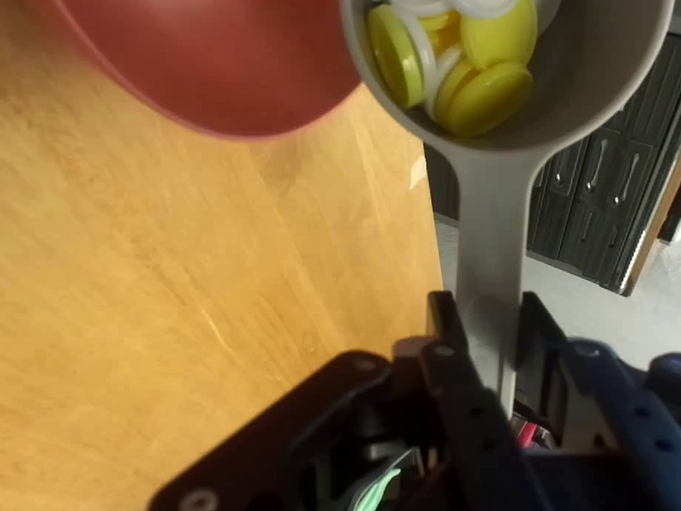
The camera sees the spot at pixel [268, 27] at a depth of 22.9 cm.
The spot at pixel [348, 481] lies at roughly 11.5 cm from the camera.
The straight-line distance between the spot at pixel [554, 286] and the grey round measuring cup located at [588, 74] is 178.5 cm.
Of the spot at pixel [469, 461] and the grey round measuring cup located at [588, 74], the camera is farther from the grey round measuring cup located at [588, 74].
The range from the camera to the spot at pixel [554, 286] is 180.5 cm.
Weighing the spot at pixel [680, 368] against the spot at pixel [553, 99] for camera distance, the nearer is the spot at pixel [680, 368].
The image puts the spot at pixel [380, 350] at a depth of 52.7 cm.
